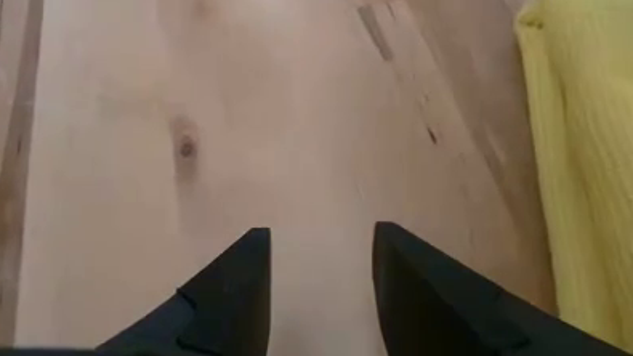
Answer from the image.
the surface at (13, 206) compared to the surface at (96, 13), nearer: surface at (13, 206)
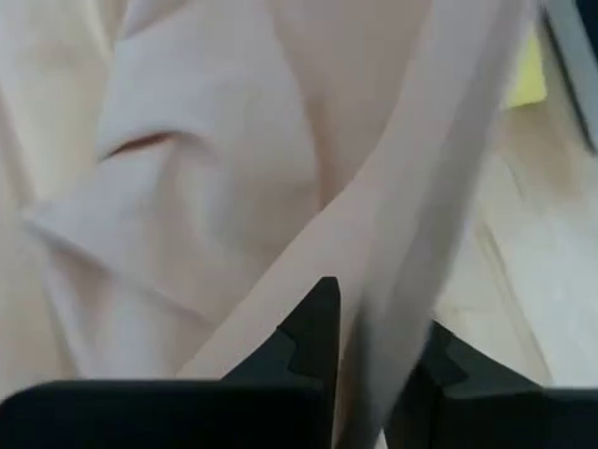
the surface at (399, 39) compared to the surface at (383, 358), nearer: surface at (383, 358)
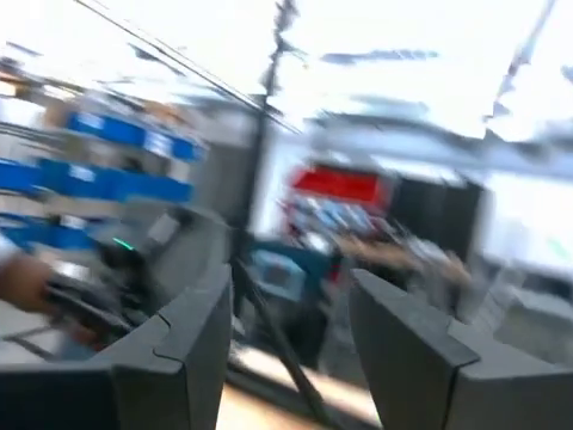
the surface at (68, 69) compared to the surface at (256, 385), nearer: surface at (256, 385)
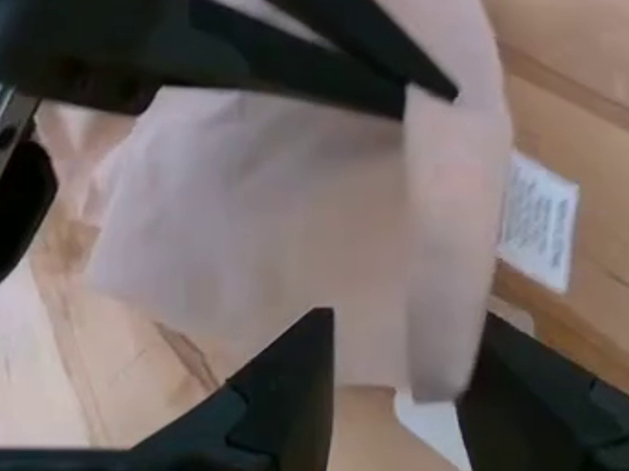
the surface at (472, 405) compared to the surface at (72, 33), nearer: surface at (472, 405)
